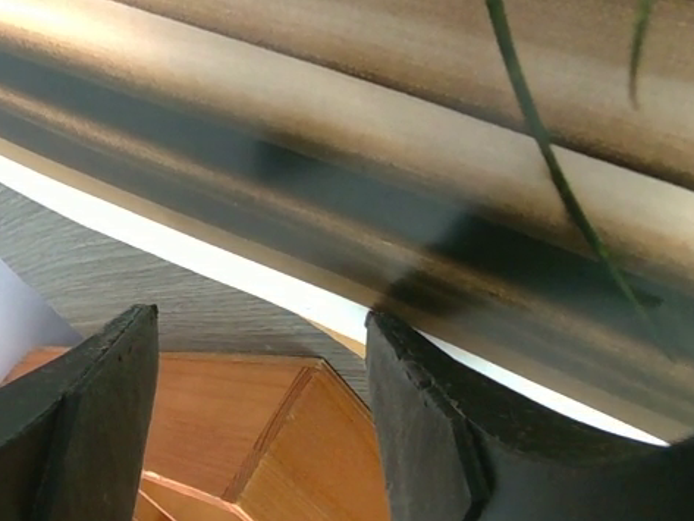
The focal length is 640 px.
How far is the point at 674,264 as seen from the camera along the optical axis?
10.2 cm

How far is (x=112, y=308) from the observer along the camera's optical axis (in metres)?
0.251

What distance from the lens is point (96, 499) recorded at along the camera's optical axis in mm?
94

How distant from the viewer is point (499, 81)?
0.090m

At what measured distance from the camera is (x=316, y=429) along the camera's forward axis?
0.608 ft

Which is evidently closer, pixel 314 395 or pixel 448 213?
pixel 448 213

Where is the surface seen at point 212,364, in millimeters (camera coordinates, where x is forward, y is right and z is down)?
(223, -48, 37)

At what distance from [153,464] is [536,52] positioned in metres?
0.170

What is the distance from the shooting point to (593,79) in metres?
0.084

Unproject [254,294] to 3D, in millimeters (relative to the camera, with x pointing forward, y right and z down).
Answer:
(173, -26, 9)

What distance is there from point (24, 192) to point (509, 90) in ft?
0.554

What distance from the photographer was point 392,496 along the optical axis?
0.410ft

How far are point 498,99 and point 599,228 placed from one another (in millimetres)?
27

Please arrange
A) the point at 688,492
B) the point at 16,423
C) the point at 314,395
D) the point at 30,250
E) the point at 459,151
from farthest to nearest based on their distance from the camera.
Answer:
the point at 30,250 → the point at 314,395 → the point at 459,151 → the point at 16,423 → the point at 688,492

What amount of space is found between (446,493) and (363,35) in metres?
0.065

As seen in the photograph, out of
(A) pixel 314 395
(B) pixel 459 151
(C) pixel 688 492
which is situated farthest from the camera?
(A) pixel 314 395

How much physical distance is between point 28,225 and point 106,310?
4.8 centimetres

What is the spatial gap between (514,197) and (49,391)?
0.077 metres

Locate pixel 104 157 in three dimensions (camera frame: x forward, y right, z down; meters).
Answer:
(0.154, -0.061, -0.026)

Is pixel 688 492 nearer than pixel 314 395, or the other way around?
pixel 688 492

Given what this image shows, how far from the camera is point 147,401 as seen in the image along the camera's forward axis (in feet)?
0.436

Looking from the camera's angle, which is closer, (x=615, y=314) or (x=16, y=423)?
(x=16, y=423)

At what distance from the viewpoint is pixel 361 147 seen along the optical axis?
110 mm
